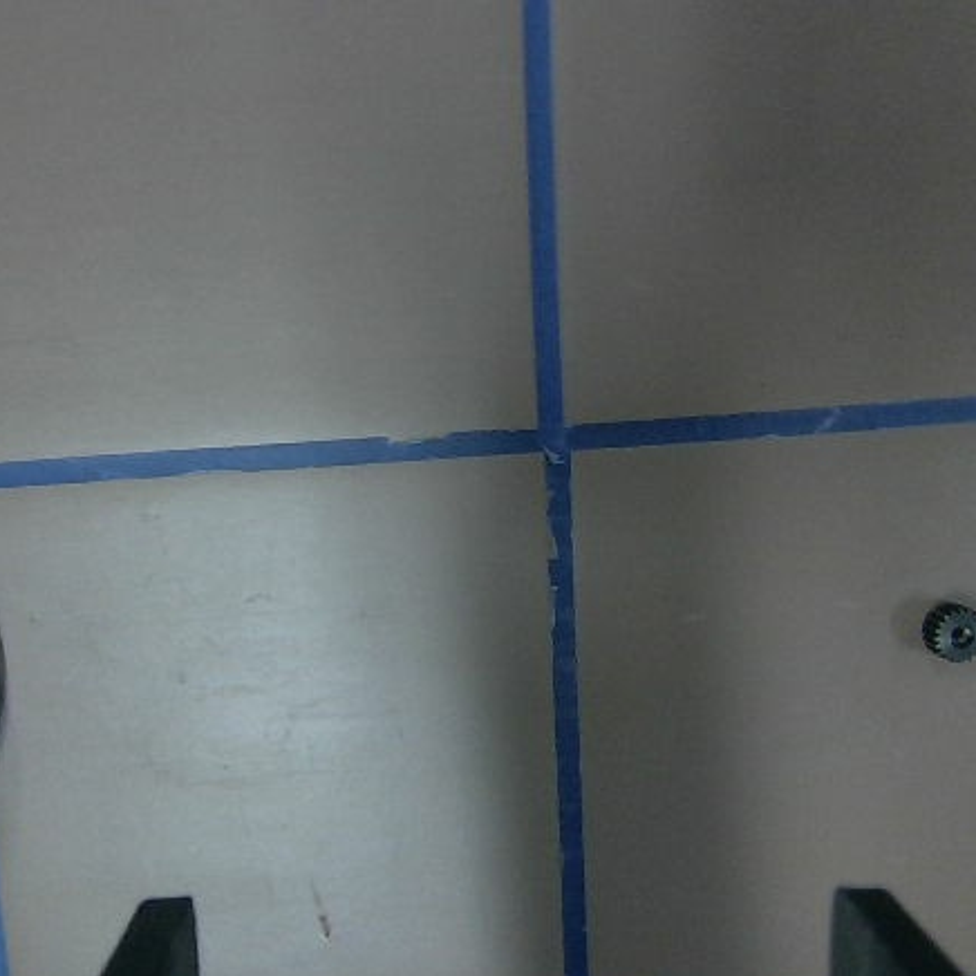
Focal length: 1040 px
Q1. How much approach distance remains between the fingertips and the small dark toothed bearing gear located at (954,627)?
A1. Around 24.4 cm.

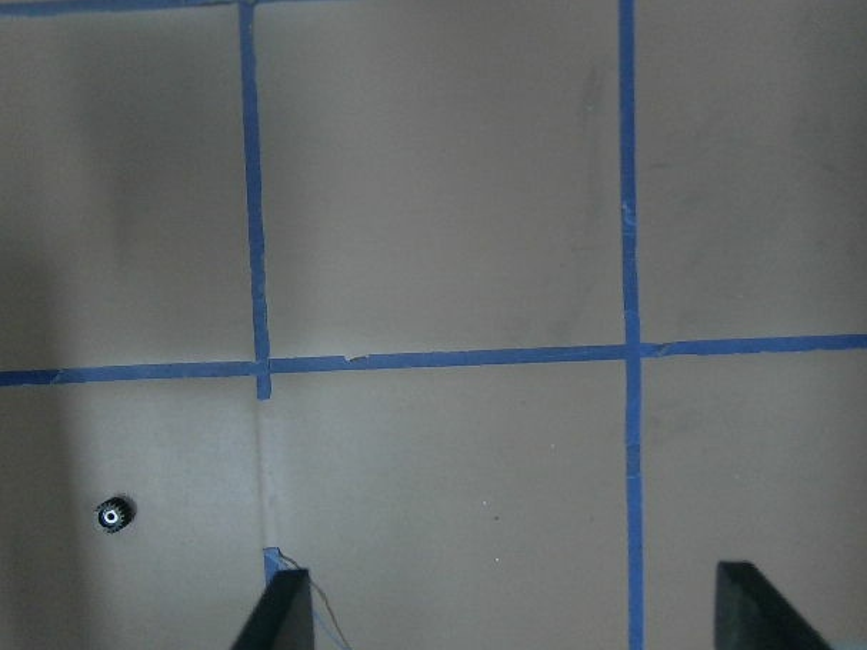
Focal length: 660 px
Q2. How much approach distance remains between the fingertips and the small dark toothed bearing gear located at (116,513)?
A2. Around 27.4 cm.

